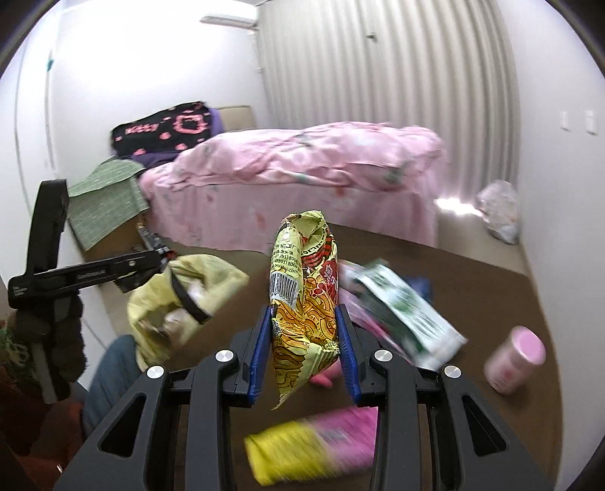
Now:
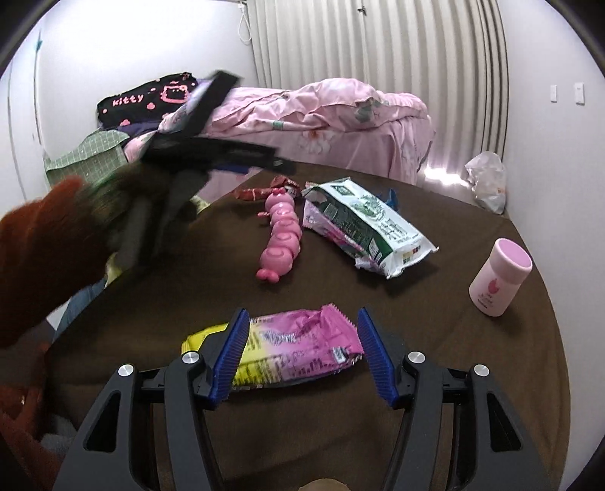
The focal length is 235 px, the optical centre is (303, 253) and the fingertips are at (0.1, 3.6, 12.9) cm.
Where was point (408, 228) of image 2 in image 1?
[439, 320]
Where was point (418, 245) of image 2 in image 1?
[447, 338]
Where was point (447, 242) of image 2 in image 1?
[470, 320]
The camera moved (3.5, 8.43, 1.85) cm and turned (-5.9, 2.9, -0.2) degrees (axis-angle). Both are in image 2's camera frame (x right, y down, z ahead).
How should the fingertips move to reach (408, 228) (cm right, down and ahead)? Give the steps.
In image 1: (439, 320)
Lens distortion: too large to triangulate
Estimated depth ≈ 23.7 cm
Right of the camera ≈ 11.5 cm
Down from the camera ≈ -2.8 cm
Offset = (right, down, depth) − fingertips = (11.5, -2.8, 23.7) − (0.1, 3.6, 12.9) = (11.4, -6.4, 10.8) cm
Between the fingers? no
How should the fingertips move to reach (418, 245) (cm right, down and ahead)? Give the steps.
In image 1: (447, 338)
Lens distortion: too large to triangulate
Estimated depth ≈ 22.3 cm
Right of the camera ≈ 11.9 cm
Down from the camera ≈ -0.9 cm
Offset = (right, down, depth) − fingertips = (11.9, -0.9, 22.3) − (0.1, 3.6, 12.9) = (11.8, -4.5, 9.4) cm
Between the fingers? no
